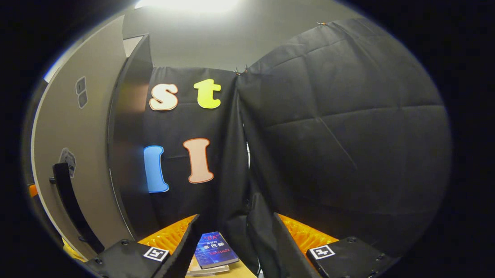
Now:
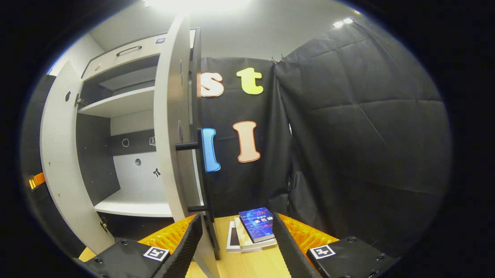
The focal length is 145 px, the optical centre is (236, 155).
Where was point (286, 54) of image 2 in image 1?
[250, 64]
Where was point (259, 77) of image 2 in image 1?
[218, 89]
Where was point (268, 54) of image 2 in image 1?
[233, 65]
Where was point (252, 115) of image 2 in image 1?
[206, 131]
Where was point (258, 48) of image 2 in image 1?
[223, 59]
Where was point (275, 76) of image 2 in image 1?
[237, 88]
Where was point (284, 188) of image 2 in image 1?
[242, 210]
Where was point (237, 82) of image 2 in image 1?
[193, 95]
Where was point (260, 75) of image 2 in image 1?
[220, 87]
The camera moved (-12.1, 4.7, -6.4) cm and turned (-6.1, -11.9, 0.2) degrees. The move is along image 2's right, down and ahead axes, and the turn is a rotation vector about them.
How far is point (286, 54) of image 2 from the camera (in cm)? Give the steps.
In image 1: (250, 64)
Lens distortion: too large to triangulate
Depth ~ 88.6 cm
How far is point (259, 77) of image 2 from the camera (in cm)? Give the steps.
In image 1: (218, 89)
Lens distortion: too large to triangulate
Depth ~ 97.1 cm
